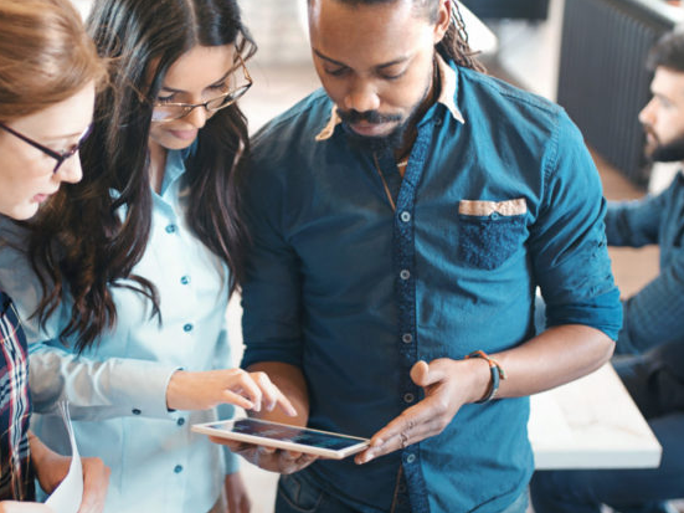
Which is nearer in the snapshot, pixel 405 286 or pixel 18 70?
pixel 18 70

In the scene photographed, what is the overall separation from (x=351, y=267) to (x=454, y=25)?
0.37 meters

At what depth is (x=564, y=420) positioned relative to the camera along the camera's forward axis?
6.45 feet

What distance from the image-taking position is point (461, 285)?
140 centimetres

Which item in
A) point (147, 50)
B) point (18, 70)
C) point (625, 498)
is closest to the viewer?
point (18, 70)

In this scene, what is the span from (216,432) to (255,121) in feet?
14.3

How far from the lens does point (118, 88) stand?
50.9 inches

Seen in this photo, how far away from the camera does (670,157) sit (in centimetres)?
260

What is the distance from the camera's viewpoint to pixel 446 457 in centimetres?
146

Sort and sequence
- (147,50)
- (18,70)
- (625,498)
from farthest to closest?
(625,498)
(147,50)
(18,70)

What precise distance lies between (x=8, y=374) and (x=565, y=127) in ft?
2.55

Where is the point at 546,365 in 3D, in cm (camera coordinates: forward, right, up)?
(145, 28, -15)

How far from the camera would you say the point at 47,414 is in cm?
138

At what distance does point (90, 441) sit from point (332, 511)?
364 mm

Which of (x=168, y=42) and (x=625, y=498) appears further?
(x=625, y=498)

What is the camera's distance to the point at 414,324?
1410mm

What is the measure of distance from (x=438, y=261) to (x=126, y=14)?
20.4 inches

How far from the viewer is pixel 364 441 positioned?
135 centimetres

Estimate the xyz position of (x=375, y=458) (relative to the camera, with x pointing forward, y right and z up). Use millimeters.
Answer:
(1466, 46, -283)

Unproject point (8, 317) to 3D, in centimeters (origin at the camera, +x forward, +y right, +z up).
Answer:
(126, -41, -8)

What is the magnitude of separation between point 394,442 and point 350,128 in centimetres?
41

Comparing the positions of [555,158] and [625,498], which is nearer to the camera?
[555,158]

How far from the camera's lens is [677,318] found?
7.64 feet
